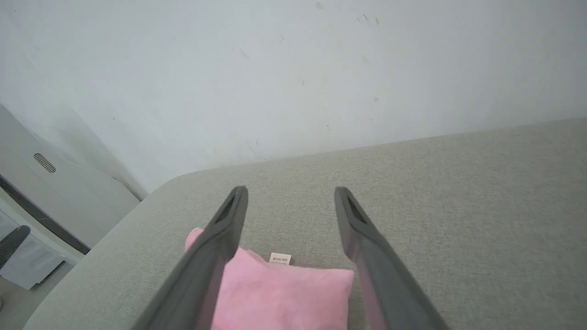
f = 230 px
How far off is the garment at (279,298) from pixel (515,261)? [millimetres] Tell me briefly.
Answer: Somewhere around 201 mm.
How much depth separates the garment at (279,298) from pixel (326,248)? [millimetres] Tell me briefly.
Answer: Approximately 76 mm.
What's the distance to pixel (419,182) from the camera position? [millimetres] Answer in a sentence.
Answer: The depth is 296 mm.
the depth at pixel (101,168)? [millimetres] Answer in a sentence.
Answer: I'd estimate 1122 mm.
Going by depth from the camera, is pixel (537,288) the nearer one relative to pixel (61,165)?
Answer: yes
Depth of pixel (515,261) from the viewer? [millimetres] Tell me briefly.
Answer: Looks like 182 mm.
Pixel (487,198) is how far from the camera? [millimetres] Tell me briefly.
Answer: Estimated at 241 mm.
